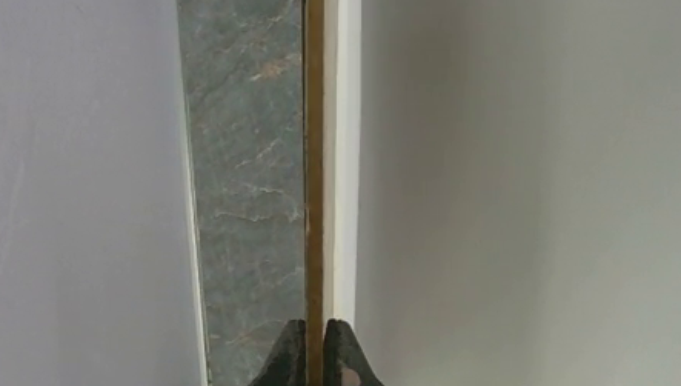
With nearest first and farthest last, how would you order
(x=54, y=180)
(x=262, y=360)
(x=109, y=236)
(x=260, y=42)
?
(x=260, y=42) < (x=262, y=360) < (x=54, y=180) < (x=109, y=236)

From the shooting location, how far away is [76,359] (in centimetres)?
56.4

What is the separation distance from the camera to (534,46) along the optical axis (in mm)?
329

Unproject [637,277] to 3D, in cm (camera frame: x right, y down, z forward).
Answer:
(13.6, 3.9, 30.4)

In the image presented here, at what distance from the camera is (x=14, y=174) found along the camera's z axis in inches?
20.62

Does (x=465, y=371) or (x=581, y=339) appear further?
(x=465, y=371)

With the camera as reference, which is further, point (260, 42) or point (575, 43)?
point (260, 42)

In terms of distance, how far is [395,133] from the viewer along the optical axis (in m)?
0.392

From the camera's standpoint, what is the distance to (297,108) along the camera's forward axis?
0.451 meters

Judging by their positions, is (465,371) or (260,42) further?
(260,42)

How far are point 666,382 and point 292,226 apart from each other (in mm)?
257

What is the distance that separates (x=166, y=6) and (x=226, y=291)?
24.0 cm

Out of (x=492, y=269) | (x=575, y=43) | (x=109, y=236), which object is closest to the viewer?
(x=575, y=43)

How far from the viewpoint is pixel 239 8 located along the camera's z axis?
482 millimetres

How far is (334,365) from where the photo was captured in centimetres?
11.1

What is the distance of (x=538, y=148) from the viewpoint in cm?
33.2

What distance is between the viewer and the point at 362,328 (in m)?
0.426

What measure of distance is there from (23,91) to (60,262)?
0.141 metres

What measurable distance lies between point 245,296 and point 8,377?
20.9cm

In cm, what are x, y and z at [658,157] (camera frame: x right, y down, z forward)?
(13.8, -1.5, 29.3)

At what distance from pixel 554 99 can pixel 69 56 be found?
0.403 m

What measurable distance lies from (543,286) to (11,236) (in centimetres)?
41.2

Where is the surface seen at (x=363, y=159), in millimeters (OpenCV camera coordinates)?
(14, -20, 410)
